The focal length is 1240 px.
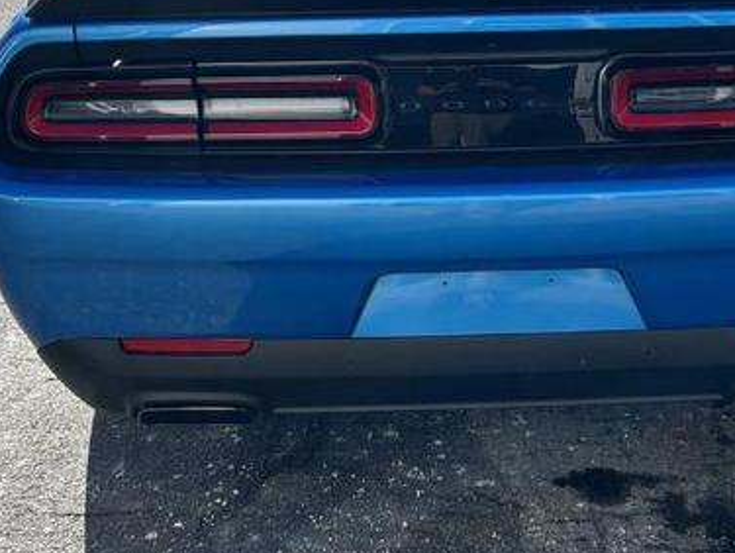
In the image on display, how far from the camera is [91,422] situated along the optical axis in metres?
3.15

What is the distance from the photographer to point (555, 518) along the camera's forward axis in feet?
8.72

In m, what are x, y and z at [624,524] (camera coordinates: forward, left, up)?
(2.62, -0.54, -0.51)

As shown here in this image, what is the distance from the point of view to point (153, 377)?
2.34m

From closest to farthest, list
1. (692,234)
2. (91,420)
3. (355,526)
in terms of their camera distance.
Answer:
(692,234) < (355,526) < (91,420)

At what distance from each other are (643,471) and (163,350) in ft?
3.75

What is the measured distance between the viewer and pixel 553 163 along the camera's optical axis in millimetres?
2119

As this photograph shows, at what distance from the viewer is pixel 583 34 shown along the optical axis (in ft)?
6.74

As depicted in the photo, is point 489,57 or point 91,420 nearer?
point 489,57

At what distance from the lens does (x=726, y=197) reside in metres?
2.04

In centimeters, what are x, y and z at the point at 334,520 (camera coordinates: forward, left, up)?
(271, 6, -50)

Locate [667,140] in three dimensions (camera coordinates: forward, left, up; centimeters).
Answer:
(212, -52, 24)

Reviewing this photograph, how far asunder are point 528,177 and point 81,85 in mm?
797

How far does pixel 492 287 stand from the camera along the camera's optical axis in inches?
83.8

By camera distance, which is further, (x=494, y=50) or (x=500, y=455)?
(x=500, y=455)

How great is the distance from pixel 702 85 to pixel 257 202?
2.60ft

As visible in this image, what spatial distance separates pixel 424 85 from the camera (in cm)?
212

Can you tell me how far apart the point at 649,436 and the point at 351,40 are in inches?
52.8

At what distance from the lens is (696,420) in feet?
9.79

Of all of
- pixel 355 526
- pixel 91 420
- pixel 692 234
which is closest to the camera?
pixel 692 234

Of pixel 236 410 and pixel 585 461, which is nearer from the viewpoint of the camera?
pixel 236 410

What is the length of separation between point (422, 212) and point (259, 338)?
38 cm

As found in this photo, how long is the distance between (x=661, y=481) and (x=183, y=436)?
1.13 meters
